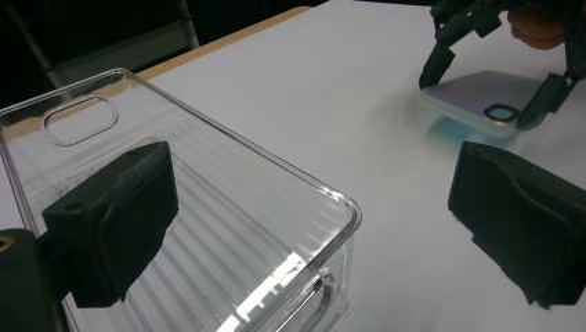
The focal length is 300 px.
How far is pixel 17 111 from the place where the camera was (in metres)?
0.23

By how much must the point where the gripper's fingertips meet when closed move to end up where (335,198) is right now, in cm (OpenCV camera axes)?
(0.7, 0.7, 0.8)

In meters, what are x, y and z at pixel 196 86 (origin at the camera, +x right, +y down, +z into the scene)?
(-0.122, -0.102, 0.387)

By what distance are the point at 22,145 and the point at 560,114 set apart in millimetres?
458

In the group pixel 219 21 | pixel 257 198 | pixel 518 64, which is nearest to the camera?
pixel 257 198

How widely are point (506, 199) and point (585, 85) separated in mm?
346

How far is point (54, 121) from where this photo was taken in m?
0.26

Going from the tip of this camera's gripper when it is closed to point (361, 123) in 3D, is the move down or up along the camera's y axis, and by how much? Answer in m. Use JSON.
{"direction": "up", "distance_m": 0.047}

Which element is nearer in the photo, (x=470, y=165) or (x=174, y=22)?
(x=470, y=165)

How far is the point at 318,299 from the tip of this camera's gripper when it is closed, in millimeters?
48

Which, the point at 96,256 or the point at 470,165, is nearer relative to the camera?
the point at 96,256

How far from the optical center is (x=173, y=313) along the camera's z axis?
0.539 ft

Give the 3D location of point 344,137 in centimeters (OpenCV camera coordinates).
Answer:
(4.9, -2.5, 27.3)

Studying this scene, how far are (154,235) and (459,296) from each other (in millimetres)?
156

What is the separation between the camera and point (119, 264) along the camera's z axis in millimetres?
66

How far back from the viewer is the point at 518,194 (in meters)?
0.07

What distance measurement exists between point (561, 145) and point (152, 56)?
1896 mm

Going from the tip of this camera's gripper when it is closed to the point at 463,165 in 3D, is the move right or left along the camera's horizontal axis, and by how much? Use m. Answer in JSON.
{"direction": "right", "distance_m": 0.039}

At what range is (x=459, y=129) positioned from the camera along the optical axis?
10.47 inches

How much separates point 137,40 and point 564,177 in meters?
1.89

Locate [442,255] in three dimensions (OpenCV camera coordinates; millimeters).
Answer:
(90, 53, 176)

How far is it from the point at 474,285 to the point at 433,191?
7.1 centimetres

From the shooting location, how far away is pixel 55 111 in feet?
0.78

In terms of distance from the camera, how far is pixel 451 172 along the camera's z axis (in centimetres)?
22.7

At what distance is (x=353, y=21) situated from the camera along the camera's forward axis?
53.5cm

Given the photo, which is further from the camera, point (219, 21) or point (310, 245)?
point (219, 21)

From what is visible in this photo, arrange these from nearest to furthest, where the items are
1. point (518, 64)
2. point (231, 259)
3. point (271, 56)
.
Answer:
point (231, 259) → point (518, 64) → point (271, 56)
